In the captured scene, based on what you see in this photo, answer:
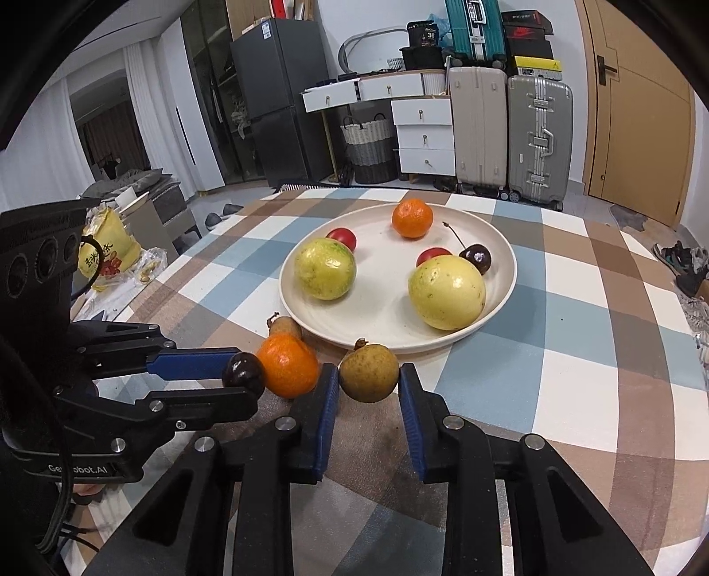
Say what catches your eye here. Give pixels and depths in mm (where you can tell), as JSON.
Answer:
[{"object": "cream plate", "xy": [399, 348]}, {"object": "orange", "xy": [288, 370], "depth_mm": 144}, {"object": "cherry", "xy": [243, 373], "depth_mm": 121}, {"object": "yellow bag", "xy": [107, 253]}]

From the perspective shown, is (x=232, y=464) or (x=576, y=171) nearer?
(x=232, y=464)

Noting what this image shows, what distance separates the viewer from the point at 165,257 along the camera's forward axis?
1.782 ft

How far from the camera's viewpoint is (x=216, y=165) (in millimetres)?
2322

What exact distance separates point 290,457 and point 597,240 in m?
0.366

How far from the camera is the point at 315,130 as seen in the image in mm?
1638

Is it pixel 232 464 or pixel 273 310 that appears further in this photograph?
pixel 273 310

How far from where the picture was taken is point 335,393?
0.110 m

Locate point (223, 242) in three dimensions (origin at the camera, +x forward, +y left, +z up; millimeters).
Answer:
(370, 222, 100)

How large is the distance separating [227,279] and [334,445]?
0.235 m

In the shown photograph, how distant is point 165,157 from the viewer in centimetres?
222.3

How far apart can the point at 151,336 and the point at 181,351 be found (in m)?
0.037

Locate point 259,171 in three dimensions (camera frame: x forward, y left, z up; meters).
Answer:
(2.149, 1.003, 1.256)

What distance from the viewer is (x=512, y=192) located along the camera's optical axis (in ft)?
4.114

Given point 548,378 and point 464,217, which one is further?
point 464,217

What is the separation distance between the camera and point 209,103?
1.735 m

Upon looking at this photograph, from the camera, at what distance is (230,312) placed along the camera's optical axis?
24.3 cm

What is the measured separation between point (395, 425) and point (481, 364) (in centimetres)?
6.7
